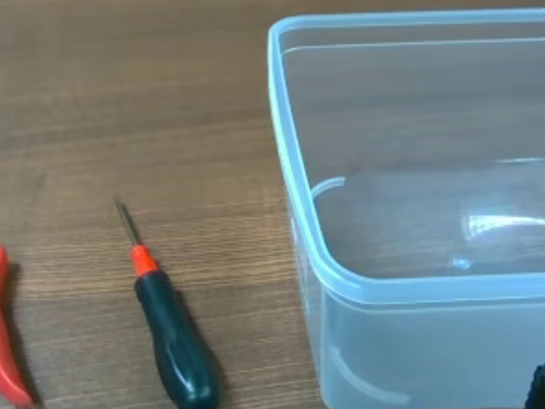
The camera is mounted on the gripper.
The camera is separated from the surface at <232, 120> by 41.0 cm.
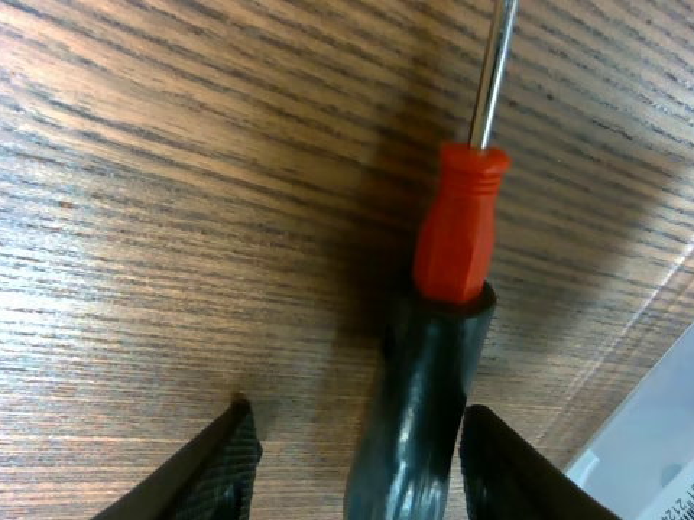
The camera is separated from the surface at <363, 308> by 8.9 cm.
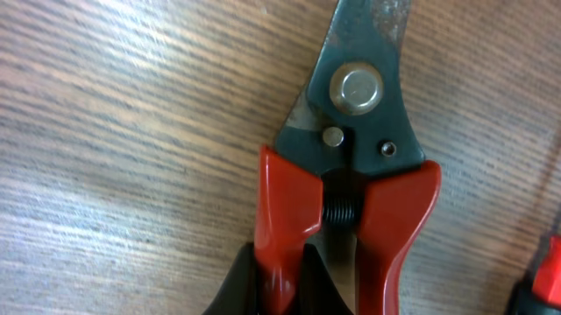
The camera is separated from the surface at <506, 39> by 8.9 cm.
